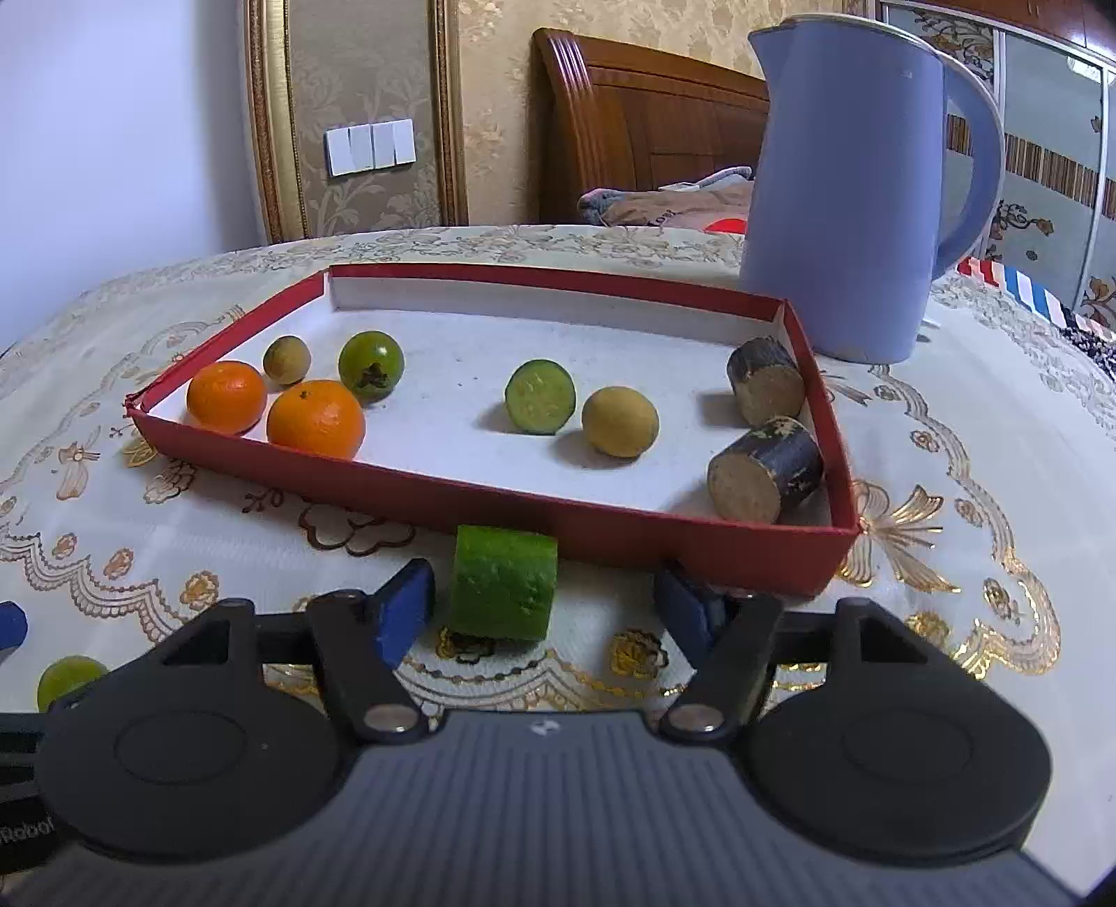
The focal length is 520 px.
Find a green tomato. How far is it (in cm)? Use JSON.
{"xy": [372, 363], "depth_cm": 24.3}
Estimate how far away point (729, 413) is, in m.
0.242
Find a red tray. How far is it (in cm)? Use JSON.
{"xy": [626, 517], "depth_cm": 15.0}
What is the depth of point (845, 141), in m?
0.240
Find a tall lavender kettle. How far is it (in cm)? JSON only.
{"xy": [856, 181], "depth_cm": 24.9}
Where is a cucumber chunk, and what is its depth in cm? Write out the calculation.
Position in the image: (503, 592)
Endpoints: (496, 638), (509, 530)
Span in pixels = √((509 - 496)² + (638 - 530)²) = 109 px
Real span ≈ 3.1 cm
Distance from the camera = focal length · real span / span in pixels = 520 · 3.1 / 109 = 14.8 cm
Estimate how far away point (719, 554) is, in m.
0.152
